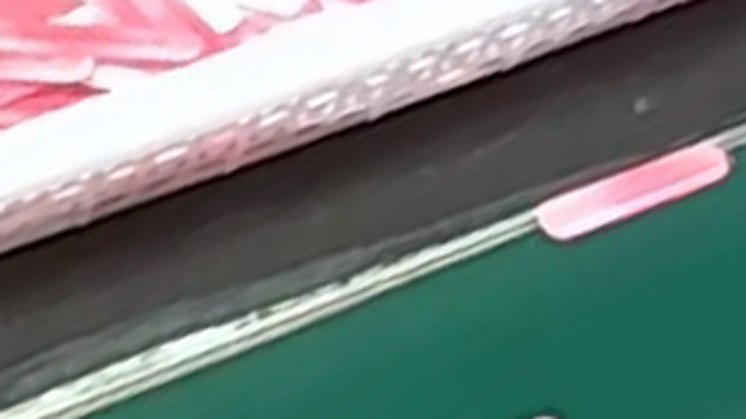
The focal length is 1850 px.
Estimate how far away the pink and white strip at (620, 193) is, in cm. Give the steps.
Opposite edges: (536, 231), (730, 153)
Physical size ≈ 5.0 cm
Apparent size = √((730 - 536)² + (231 - 153)²) = 209 px
Depth = focal length × physical size / apparent size = 1850 × 5.0 / 209 = 44.3 cm
